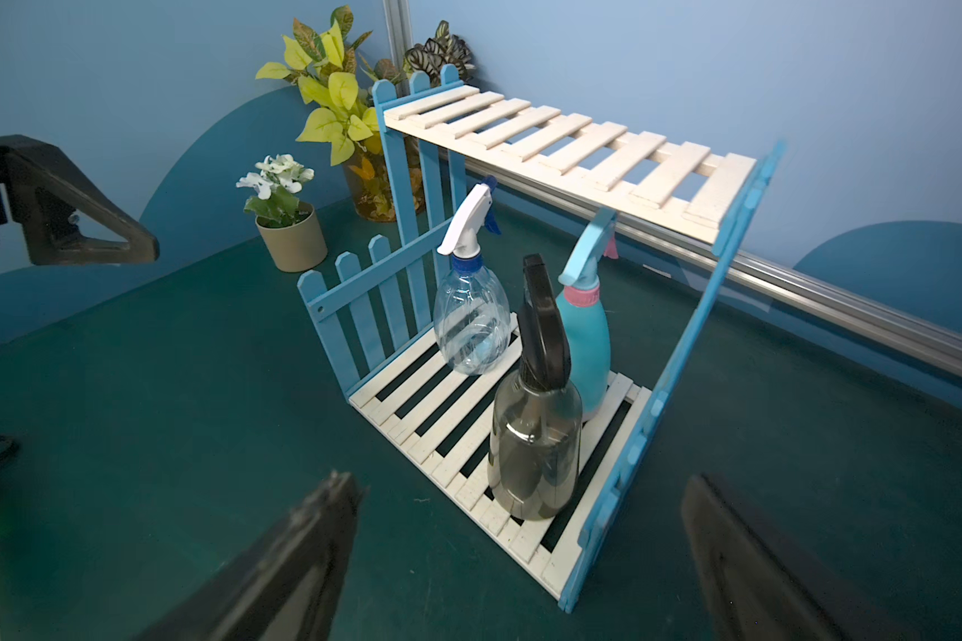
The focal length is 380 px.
Before grasping the dark smoky spray bottle at x=534, y=434, does the gripper need to go left?
=> No.
Tell me the along-axis distance from the gripper's tips to the dark smoky spray bottle at x=534, y=434. Roughly is fine.
=> 15 cm.
Give the straight-line distance between the teal bottle at x=587, y=342 and the tool tip. Roughly is fine.
=> 27 cm.
